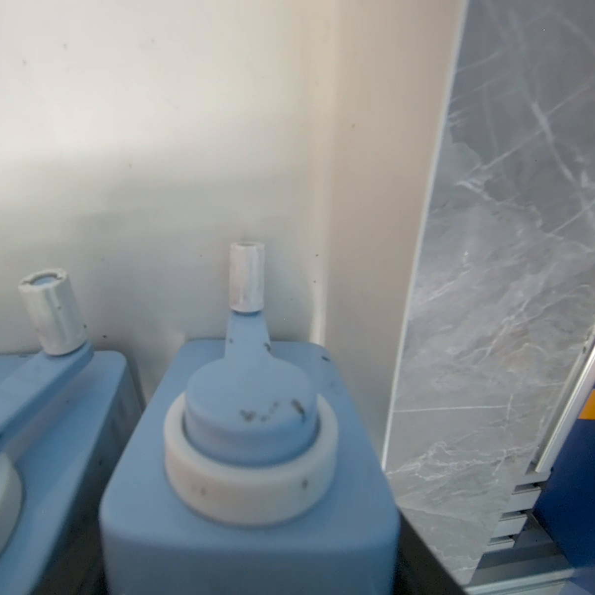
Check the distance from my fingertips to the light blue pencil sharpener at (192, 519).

4.4 centimetres

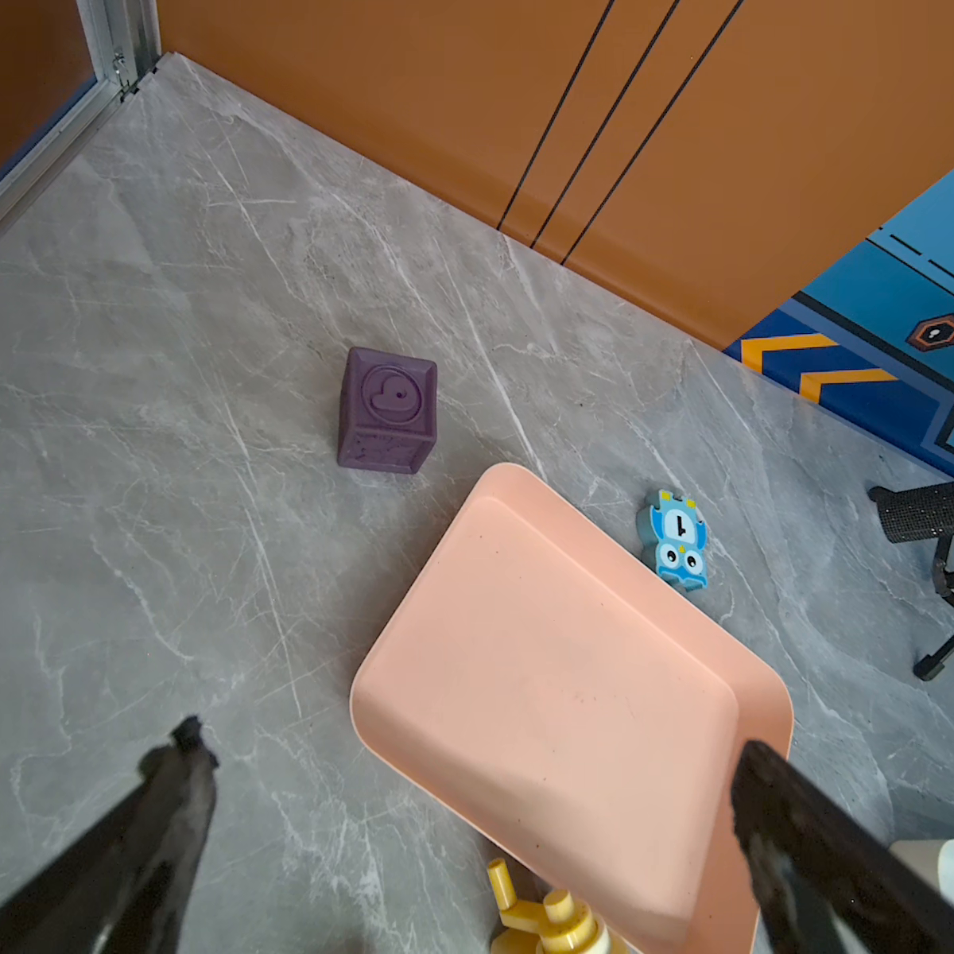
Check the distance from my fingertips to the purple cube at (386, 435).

24.4 centimetres

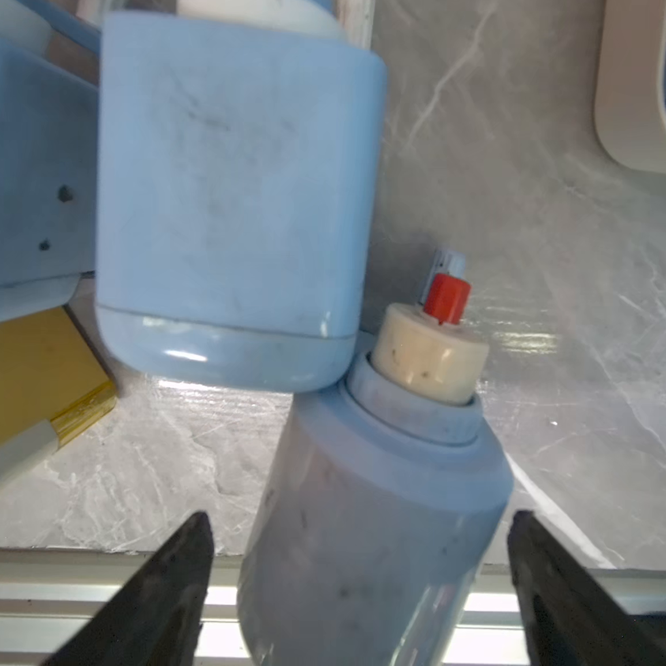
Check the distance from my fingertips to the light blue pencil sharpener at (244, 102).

9.1 centimetres

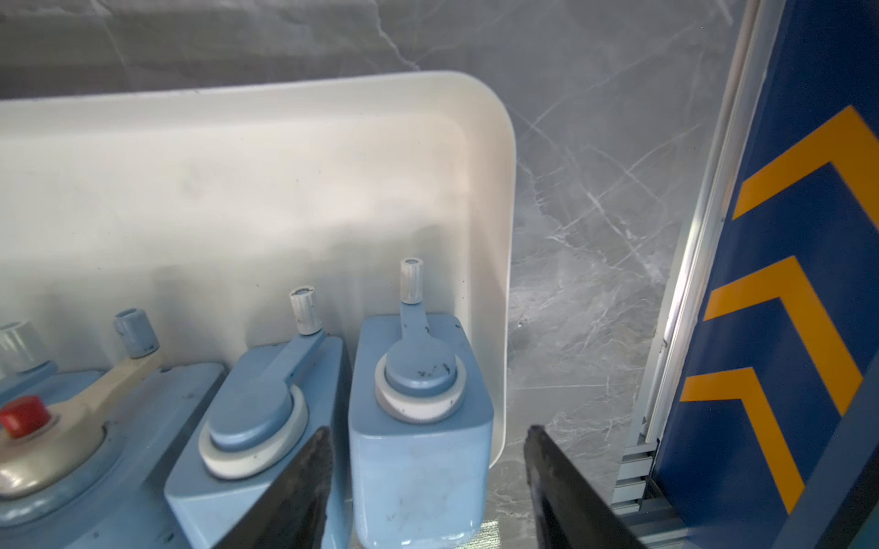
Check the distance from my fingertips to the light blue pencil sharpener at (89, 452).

12.2 centimetres

